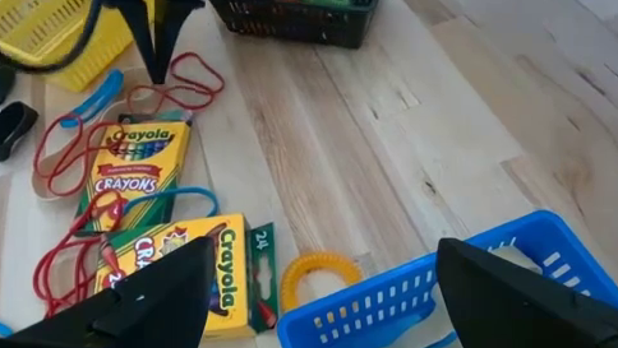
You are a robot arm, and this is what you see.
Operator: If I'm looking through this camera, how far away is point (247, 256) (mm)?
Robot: About 259 mm.
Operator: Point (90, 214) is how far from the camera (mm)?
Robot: About 303 mm.
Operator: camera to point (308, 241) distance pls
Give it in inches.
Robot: About 11.2 in.
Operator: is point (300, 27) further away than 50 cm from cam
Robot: No.
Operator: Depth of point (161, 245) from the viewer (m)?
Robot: About 0.261 m.
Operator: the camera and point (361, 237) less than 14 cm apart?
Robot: No.
